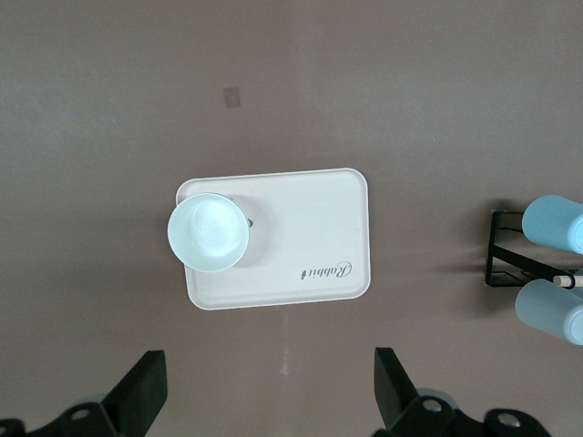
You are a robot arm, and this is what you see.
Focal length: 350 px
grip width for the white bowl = 11.9 cm
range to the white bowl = 55.8 cm
